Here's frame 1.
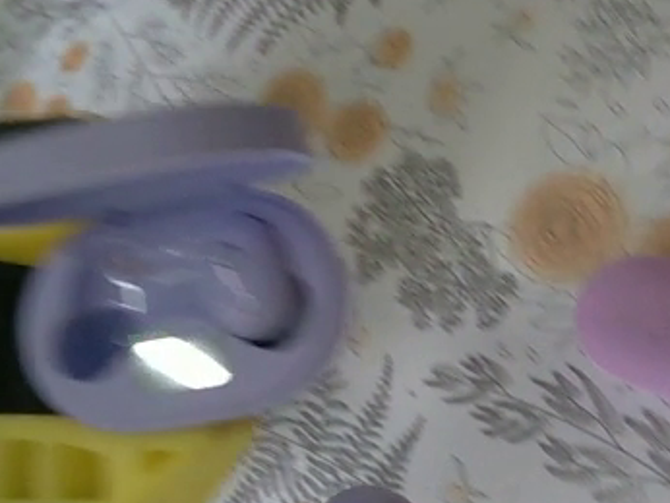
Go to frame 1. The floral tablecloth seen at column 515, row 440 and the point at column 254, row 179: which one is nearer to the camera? point at column 254, row 179
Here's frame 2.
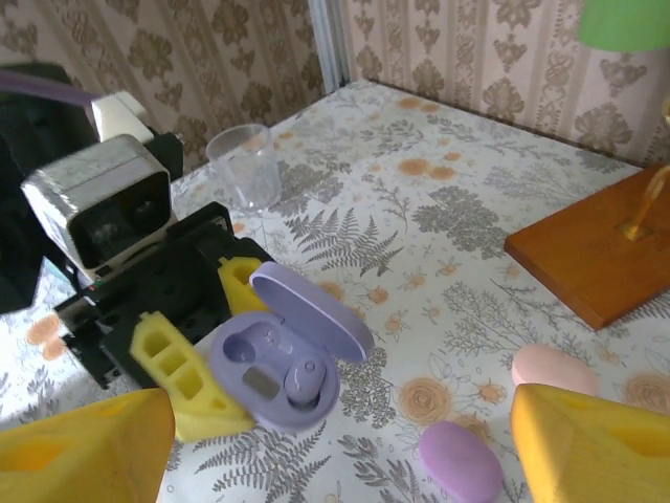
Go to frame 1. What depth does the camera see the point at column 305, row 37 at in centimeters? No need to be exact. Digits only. 36
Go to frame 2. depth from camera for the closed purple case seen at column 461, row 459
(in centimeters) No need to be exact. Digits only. 28
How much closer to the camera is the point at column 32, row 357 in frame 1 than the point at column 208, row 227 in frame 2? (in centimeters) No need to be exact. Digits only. 8
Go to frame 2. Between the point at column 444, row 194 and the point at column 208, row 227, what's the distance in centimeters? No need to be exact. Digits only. 36
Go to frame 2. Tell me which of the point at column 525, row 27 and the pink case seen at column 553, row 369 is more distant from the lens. point at column 525, row 27
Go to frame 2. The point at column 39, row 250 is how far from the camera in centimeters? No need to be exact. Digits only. 23
